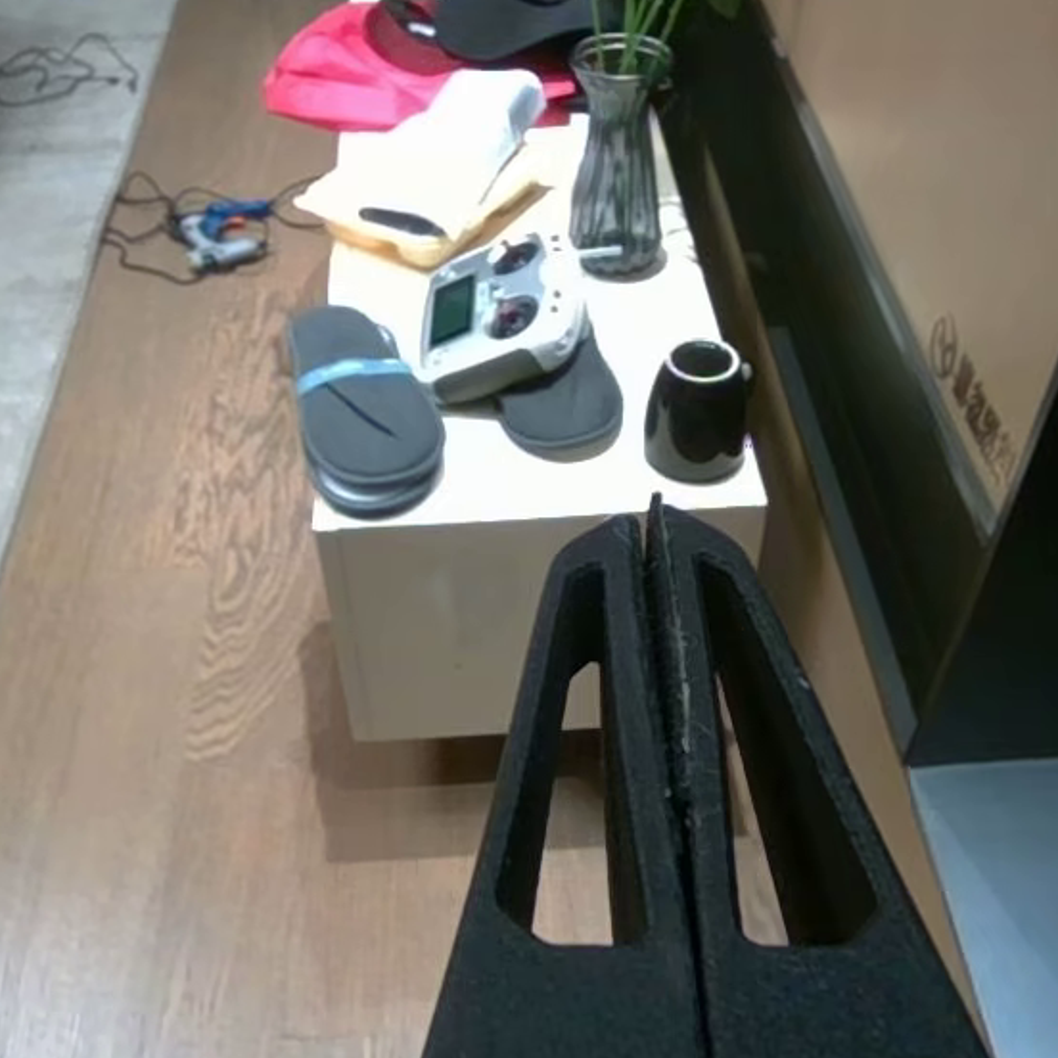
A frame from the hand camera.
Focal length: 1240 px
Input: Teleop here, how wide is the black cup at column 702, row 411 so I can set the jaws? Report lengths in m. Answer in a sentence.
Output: The breadth of the black cup at column 702, row 411 is about 0.081 metres.
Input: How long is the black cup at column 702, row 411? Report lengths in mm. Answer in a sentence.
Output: The real-world length of the black cup at column 702, row 411 comes to approximately 121 millimetres.
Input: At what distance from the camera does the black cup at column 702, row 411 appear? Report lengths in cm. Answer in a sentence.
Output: The estimated depth of the black cup at column 702, row 411 from the camera is 101.9 centimetres.
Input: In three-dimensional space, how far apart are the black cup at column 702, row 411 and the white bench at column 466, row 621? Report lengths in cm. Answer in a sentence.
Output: The estimated distance from the white bench at column 466, row 621 to the black cup at column 702, row 411 is 28.2 centimetres.
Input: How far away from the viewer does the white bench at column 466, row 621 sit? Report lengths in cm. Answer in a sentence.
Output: Relative to the camera, the white bench at column 466, row 621 sits at a depth of 111.1 centimetres.
